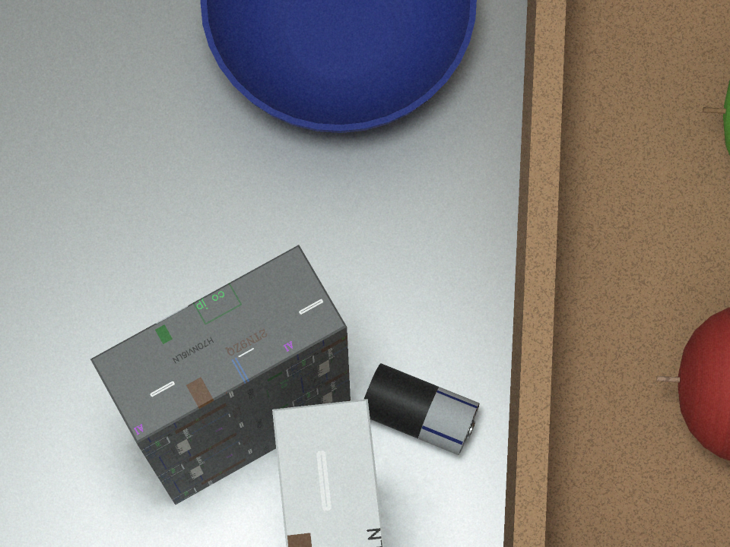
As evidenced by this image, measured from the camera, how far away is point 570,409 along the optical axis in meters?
0.982

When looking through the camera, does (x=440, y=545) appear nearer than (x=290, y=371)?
No

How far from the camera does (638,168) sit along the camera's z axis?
39.81 inches

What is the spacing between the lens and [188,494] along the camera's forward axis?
96.8cm

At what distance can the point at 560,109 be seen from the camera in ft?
3.094

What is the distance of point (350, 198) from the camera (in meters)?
1.012

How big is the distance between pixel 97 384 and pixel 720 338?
11.45 inches

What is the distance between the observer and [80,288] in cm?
100.1

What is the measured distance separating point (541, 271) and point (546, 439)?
7.5 cm

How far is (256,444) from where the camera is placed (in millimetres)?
947

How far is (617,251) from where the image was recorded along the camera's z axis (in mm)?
1001

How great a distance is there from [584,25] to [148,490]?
1.015ft

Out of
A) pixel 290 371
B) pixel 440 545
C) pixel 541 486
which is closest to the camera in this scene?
pixel 290 371

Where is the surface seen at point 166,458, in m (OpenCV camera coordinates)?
(-0.082, 0.077, 0.868)

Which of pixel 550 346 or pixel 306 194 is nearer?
pixel 550 346

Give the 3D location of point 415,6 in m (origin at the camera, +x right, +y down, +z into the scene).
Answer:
(0.025, -0.131, 1.029)

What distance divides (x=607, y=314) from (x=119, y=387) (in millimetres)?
275

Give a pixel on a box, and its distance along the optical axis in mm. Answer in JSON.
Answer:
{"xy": [228, 372], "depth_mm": 820}
